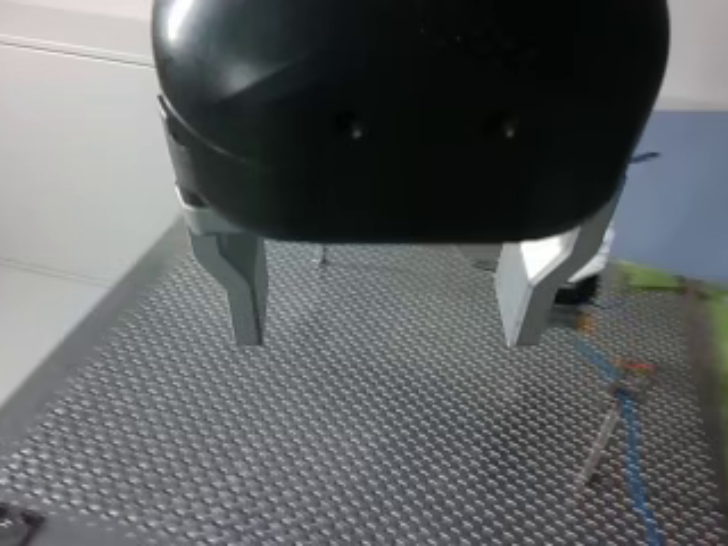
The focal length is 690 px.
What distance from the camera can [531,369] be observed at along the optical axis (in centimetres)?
87.7

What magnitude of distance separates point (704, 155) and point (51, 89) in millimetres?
1454

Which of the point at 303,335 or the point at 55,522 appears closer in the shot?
the point at 55,522

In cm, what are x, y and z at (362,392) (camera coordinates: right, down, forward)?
(-0.1, 14.1, 81.3)

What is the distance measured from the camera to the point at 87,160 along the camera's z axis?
1787 millimetres

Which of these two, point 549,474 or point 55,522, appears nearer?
point 55,522

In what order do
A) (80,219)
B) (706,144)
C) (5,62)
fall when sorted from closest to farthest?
(706,144), (5,62), (80,219)

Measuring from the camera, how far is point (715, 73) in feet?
4.42

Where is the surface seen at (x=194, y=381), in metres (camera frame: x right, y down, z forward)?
(-0.199, 0.127, 0.801)

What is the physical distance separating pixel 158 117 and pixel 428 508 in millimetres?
1279

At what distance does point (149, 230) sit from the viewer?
6.129 ft

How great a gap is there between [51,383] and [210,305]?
0.23m

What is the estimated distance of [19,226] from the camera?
198.0cm

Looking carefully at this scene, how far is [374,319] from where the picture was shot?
0.93 metres

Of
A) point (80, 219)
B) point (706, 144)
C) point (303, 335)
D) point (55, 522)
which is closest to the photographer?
point (55, 522)

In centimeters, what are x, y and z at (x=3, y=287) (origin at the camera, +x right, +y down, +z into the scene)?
(-105.3, 4.3, 198.4)

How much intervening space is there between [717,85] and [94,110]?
1377 mm

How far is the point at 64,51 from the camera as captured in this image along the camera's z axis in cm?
163.1

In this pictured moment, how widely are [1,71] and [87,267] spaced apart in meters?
0.57

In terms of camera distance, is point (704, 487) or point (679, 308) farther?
point (679, 308)

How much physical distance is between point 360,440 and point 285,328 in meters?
0.21

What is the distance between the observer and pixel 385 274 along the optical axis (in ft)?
3.36

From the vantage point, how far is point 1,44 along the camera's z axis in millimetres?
1661
